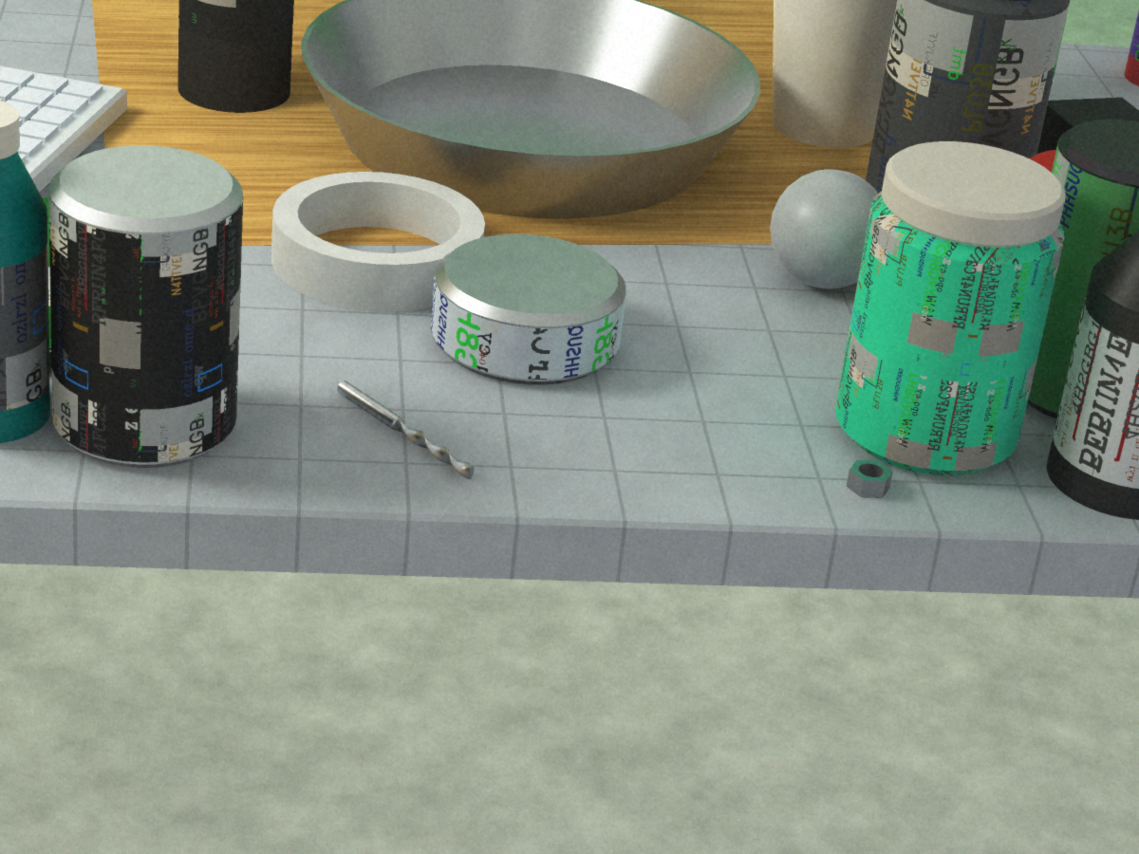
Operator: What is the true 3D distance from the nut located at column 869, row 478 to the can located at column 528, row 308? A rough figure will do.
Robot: 6 in
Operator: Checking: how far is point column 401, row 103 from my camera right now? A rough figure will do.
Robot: 50 in
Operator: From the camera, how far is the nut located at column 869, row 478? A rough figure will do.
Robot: 38 in
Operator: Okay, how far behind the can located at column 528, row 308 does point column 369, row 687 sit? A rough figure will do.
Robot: 50 in
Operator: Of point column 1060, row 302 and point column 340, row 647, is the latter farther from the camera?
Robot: yes
